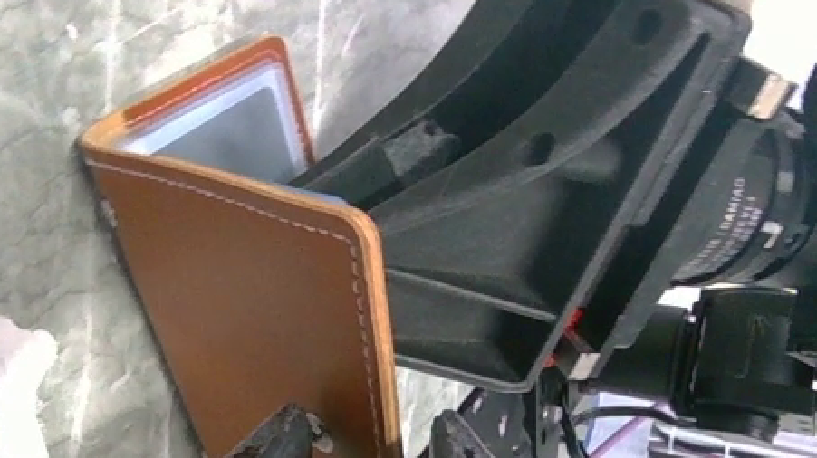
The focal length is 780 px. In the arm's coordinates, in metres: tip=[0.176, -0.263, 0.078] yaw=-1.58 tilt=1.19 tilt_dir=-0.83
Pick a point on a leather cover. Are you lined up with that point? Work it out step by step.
Leather cover: pixel (252, 256)
Where the gripper would land if lowered straight down: (369, 420)
Offset right in the image ≈ -0.010 m
Offset up in the image ≈ 0.031 m
Image right, in the arm's axes = (cos(yaw), sin(yaw)) = (cos(-1.58), sin(-1.58)) = (-0.009, -1.000)
Image up, in the arm's axes = (-sin(yaw), cos(yaw)) = (1.000, -0.009)
Move = offset right × image right + offset up × image up = -0.010 × (-0.009, -1.000) + 0.031 × (1.000, -0.009) = (0.031, 0.010) m
Goal = tip + move = (0.176, -0.263) + (0.031, 0.010) = (0.207, -0.253) m
Distance to move = √(0.031² + 0.010²) = 0.033 m
Lined up (within 0.02 m)? 0.033 ≥ 0.02, so no
